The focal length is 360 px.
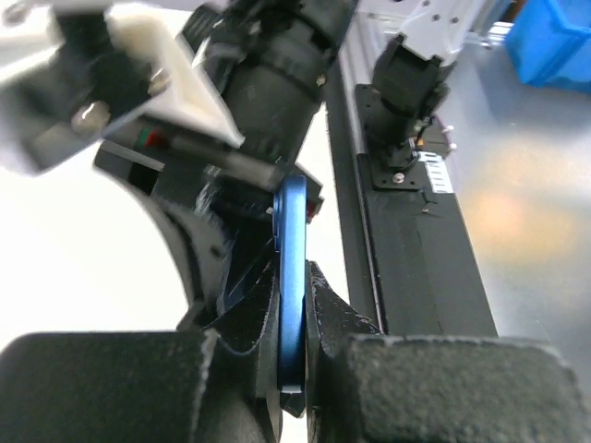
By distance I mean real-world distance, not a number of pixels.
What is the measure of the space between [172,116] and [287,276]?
61 millimetres

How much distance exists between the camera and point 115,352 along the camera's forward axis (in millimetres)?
33

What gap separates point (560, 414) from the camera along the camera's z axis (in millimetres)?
29

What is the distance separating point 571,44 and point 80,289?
0.78 metres

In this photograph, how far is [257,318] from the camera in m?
0.09

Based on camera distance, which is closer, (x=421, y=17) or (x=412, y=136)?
(x=421, y=17)

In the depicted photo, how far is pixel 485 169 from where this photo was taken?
53.7 cm

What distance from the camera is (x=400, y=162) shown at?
499 mm

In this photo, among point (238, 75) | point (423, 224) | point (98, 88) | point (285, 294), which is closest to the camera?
point (98, 88)

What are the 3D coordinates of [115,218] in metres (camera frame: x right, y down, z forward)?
(-0.203, -0.010, 0.403)

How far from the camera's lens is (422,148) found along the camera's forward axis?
531 millimetres

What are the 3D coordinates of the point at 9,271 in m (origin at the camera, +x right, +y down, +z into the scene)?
(-0.287, 0.044, 0.356)

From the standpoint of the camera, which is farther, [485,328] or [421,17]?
[485,328]

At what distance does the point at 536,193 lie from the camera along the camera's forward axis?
532 millimetres

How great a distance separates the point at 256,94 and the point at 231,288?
92mm

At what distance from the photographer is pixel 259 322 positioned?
8.4 cm

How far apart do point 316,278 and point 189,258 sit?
0.08 meters
